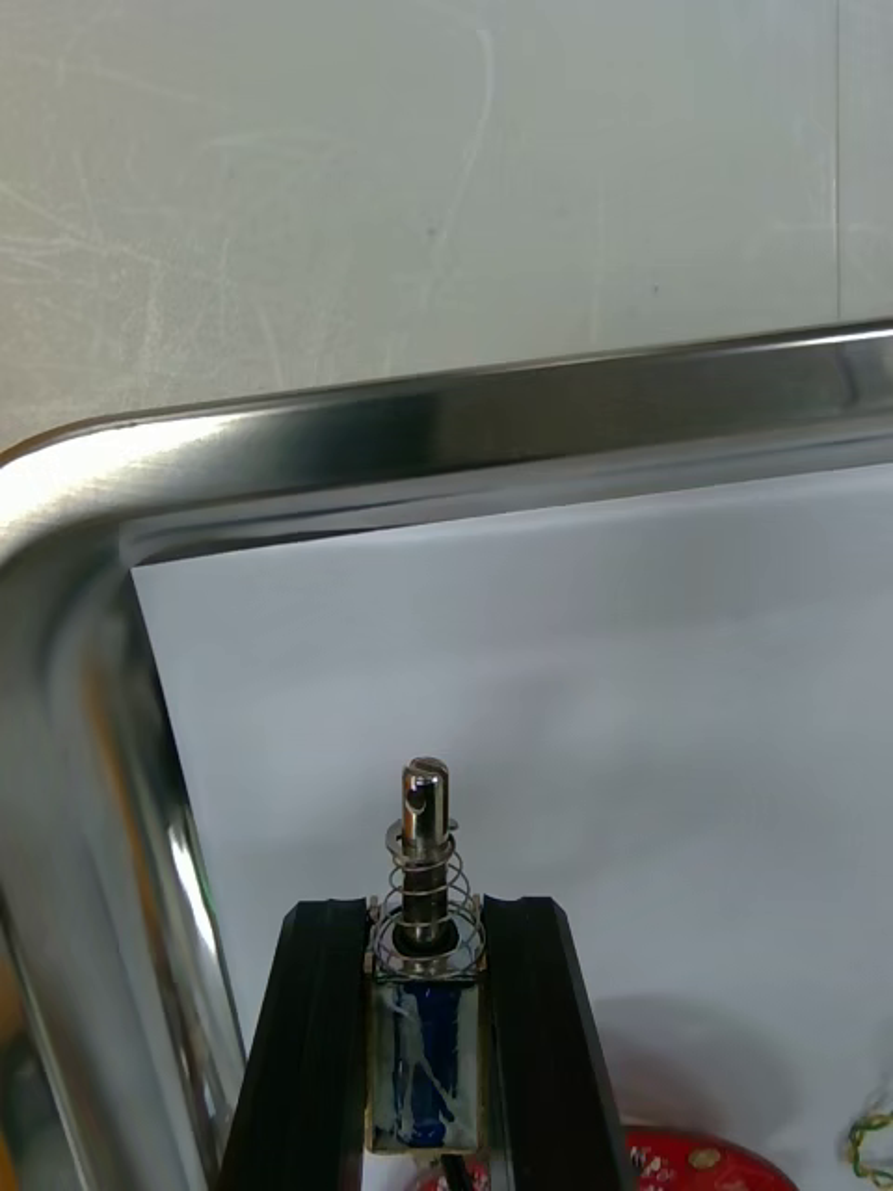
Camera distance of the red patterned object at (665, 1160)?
13.7 cm
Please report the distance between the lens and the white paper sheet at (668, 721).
13.4 cm
